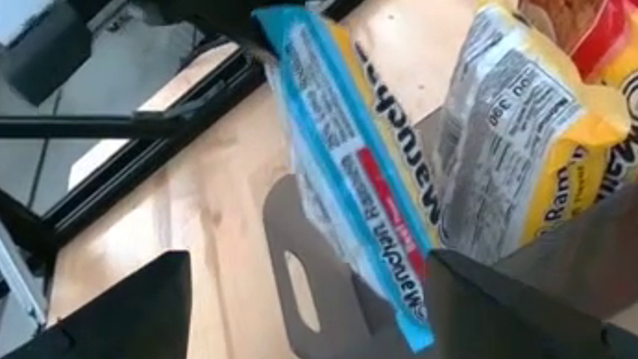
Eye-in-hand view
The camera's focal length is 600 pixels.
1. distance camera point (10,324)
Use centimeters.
Depth: 64.9cm.
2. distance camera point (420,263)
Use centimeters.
Depth: 24.3cm.
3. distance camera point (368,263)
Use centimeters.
Depth: 24.3cm.
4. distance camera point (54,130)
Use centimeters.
Depth: 60.7cm.
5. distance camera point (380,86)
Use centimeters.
Depth: 23.4cm.
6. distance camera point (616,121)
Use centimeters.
Depth: 22.0cm.
